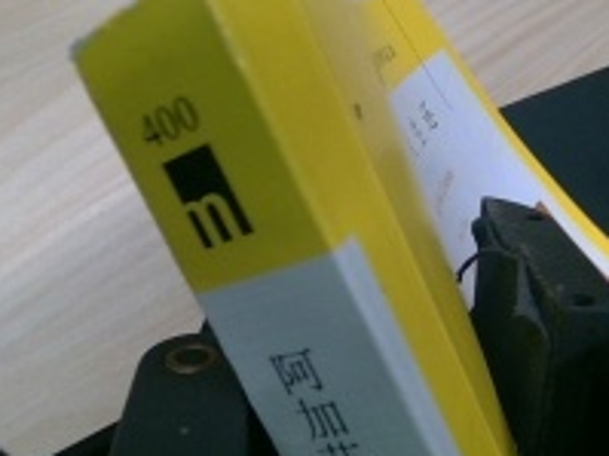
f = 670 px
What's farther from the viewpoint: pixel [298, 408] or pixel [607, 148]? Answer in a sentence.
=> Pixel [607, 148] sits farther back.
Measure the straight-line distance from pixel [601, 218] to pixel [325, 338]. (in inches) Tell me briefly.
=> Roughly 6.6 in in a straight line.
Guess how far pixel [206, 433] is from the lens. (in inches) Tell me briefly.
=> Around 2.5 in.
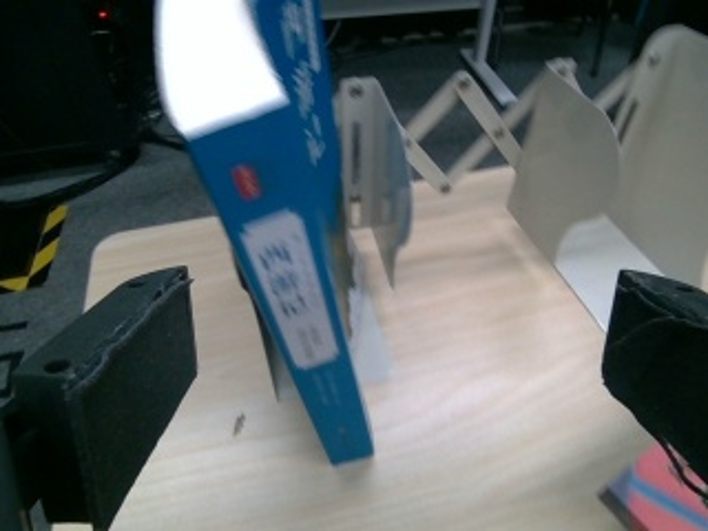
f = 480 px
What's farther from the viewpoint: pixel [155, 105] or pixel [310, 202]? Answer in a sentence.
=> Pixel [155, 105] sits farther back.
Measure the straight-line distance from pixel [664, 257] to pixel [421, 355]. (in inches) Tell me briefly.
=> Roughly 9.1 in in a straight line.
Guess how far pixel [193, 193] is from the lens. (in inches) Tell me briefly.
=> Around 58.8 in.
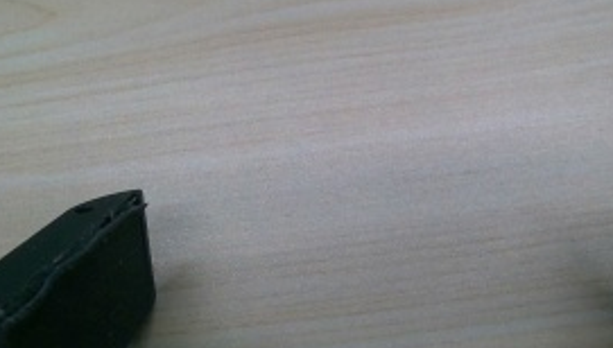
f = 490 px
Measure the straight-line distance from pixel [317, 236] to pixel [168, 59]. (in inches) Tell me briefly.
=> Roughly 2.4 in in a straight line.
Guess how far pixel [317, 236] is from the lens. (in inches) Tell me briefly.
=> Around 4.1 in.
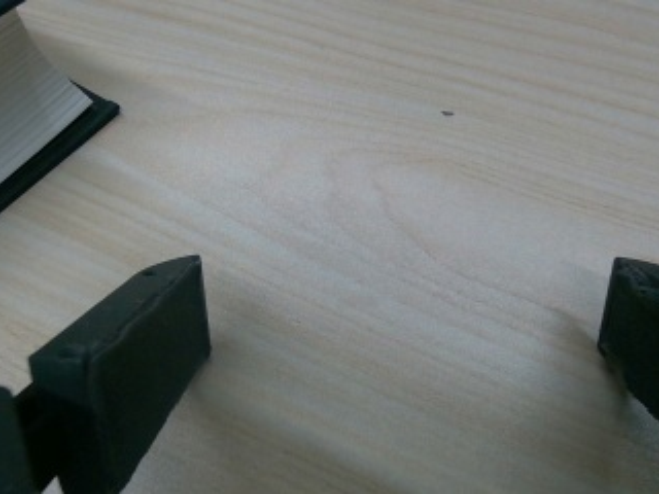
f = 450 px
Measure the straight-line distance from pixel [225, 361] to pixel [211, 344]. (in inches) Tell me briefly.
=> Roughly 0.2 in in a straight line.
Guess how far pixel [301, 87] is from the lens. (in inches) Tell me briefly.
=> Around 5.4 in.
